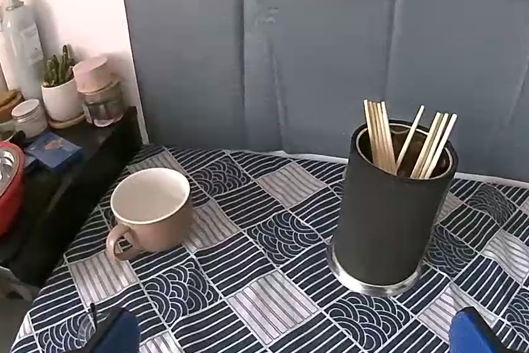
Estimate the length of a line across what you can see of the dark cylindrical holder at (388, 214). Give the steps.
Physical size: about 9.7 cm
Edge pixels: (341, 200), (435, 219)
Apparent size = sqrt((435 - 341)^2 + (219 - 200)^2) = 96 px
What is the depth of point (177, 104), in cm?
58.2
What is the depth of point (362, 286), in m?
0.43
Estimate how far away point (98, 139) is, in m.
0.52
